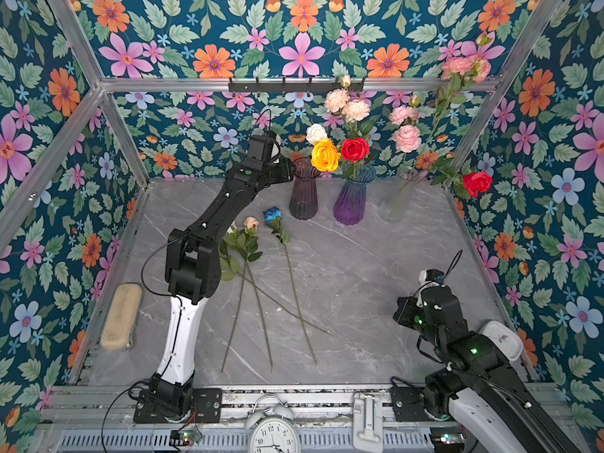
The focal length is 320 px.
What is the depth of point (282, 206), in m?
1.133
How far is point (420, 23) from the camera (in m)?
0.829
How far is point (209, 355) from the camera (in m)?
0.832
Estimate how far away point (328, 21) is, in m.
0.823
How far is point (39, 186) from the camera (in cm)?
70.1
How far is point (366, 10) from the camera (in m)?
0.801
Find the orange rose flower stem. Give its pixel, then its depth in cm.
(325, 156), 70.0 cm
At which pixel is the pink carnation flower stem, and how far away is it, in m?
(407, 135), 0.874 m
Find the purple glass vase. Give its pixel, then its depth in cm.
(350, 205), 102.0 cm
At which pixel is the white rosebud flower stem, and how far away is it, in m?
(315, 132), 0.745 m
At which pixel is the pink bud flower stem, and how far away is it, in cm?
(476, 65), 85.8 cm
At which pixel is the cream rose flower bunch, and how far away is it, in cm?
(340, 100), 88.0 cm
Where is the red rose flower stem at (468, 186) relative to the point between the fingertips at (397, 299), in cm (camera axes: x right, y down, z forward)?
12.0, -28.9, -11.1
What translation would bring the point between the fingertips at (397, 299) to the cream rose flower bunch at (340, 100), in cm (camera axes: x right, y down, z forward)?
-13.7, -53.7, 5.4
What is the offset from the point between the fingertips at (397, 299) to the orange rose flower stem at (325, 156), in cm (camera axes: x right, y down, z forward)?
-20.6, -35.3, -12.6
